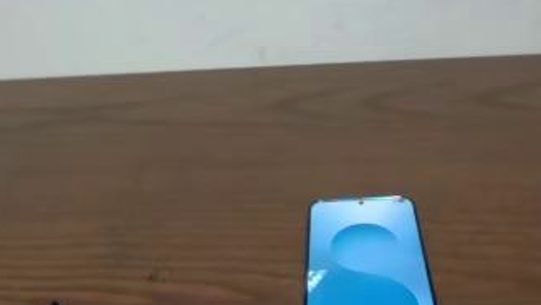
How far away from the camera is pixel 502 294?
0.31 m

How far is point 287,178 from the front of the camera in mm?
427

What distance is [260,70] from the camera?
0.61m

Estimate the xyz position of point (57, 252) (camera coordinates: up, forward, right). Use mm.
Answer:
(-69, 380, -145)

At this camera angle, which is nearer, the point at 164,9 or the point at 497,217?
the point at 497,217

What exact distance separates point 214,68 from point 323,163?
23.5cm

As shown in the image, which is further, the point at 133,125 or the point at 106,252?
the point at 133,125

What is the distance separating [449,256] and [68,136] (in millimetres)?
363

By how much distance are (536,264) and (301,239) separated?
15.1 centimetres

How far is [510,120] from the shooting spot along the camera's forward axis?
0.47m

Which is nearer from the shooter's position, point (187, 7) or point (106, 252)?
point (106, 252)

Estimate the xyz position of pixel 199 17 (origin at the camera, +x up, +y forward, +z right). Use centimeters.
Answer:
(14.5, 59.1, -7.5)

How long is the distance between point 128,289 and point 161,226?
6.1 centimetres

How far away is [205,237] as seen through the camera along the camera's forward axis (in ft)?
1.24

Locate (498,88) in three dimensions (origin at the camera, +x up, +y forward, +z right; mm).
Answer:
(64, 524, 230)

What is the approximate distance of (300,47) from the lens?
1.970 feet

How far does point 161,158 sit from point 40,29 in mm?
255

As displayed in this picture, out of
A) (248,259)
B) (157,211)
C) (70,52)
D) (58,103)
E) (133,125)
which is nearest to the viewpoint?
(248,259)

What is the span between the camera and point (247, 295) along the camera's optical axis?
1.075 ft

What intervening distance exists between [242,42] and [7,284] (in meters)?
0.35

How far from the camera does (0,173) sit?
477mm

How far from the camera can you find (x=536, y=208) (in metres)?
0.36

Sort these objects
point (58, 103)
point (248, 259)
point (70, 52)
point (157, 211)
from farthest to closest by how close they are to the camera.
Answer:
point (70, 52) → point (58, 103) → point (157, 211) → point (248, 259)
